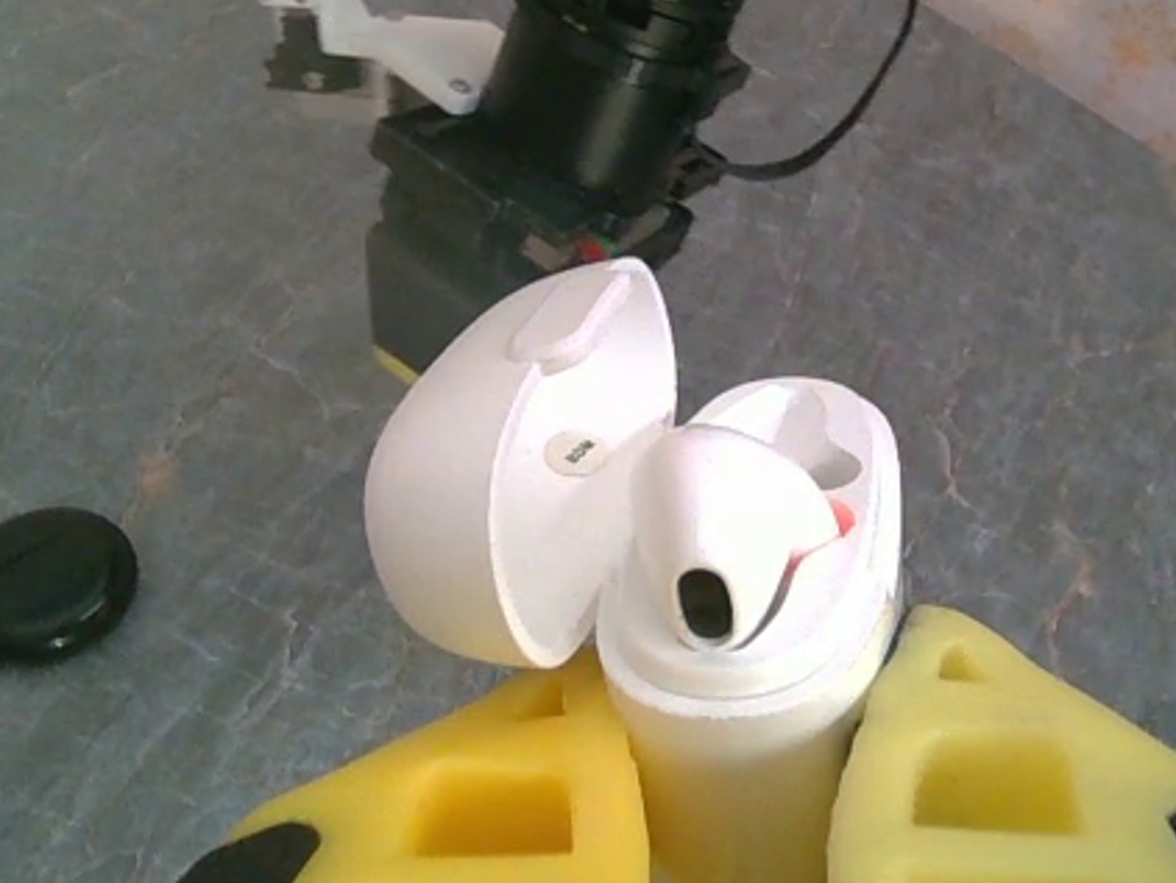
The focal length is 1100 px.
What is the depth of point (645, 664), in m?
0.074
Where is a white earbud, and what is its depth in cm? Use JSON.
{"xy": [728, 516], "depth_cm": 7.3}
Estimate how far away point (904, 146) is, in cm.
62.9
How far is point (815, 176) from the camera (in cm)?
58.7
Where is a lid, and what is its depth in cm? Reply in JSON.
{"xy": [500, 525], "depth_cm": 7.2}
